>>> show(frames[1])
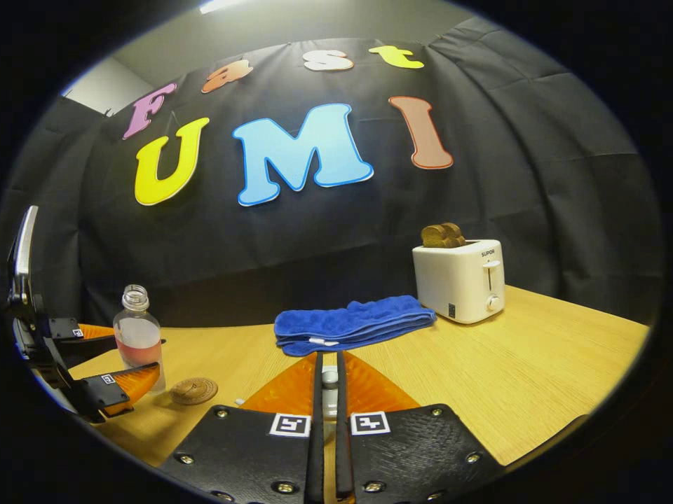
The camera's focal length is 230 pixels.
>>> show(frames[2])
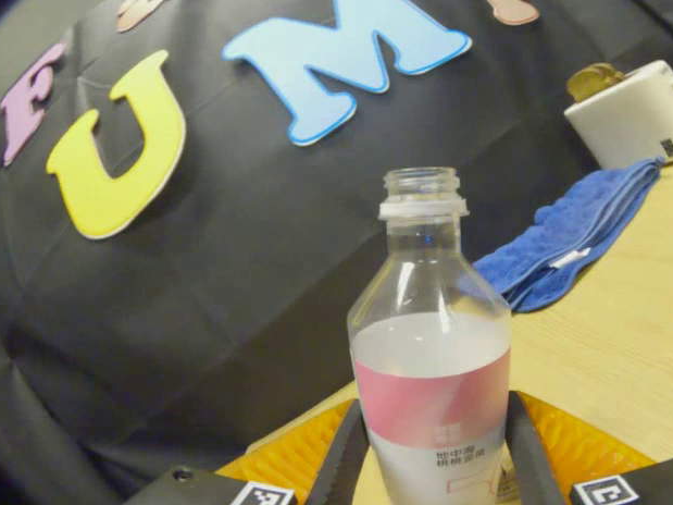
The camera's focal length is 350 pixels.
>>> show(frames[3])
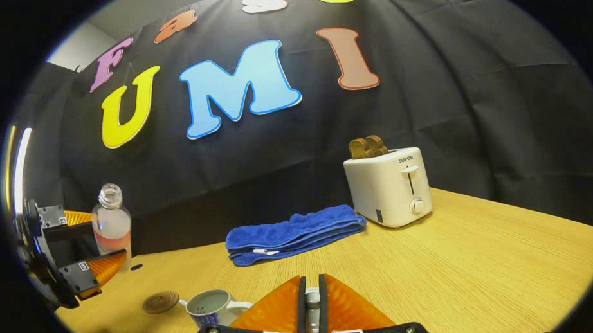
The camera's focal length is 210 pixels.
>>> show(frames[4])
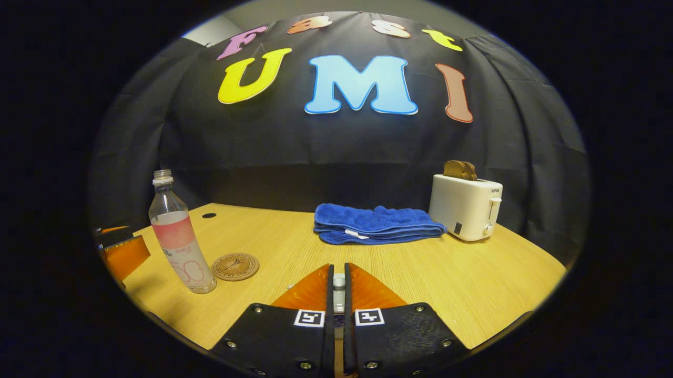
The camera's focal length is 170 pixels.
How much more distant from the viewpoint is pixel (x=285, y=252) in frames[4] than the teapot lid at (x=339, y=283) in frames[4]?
7.8 inches

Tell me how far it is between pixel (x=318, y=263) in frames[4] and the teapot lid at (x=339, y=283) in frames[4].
7.1 inches

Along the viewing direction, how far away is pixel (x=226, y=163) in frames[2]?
21.1 inches

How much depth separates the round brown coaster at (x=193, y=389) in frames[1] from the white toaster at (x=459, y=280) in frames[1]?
5.0 inches

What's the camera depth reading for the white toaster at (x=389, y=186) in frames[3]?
14.1 inches

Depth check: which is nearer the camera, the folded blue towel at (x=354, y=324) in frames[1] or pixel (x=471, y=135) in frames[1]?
the folded blue towel at (x=354, y=324) in frames[1]

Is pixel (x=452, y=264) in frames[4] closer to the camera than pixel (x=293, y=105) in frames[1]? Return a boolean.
true

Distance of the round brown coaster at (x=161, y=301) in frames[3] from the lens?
9.0 inches

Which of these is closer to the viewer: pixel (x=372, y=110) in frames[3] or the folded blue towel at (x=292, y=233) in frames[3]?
the folded blue towel at (x=292, y=233) in frames[3]

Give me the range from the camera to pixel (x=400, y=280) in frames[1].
23.7 inches

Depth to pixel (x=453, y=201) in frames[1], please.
23.9 inches

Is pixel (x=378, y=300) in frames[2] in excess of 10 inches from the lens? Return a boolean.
false

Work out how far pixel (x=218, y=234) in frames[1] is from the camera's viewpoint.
22.4 inches

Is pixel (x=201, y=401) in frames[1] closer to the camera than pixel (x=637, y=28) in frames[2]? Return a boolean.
true

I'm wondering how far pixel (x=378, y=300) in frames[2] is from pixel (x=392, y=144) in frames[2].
18.3 inches

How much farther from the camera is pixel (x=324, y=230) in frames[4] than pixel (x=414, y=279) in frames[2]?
11.2 inches

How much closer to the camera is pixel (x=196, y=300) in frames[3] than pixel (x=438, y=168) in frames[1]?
17.4 inches

